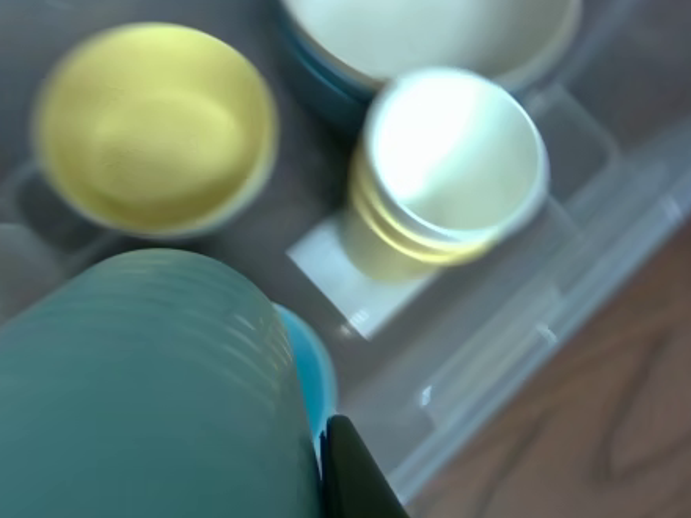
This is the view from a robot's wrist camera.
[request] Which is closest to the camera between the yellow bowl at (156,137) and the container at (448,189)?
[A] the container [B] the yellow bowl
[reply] A
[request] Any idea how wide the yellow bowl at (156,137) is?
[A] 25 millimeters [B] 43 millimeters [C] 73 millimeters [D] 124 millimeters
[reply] D
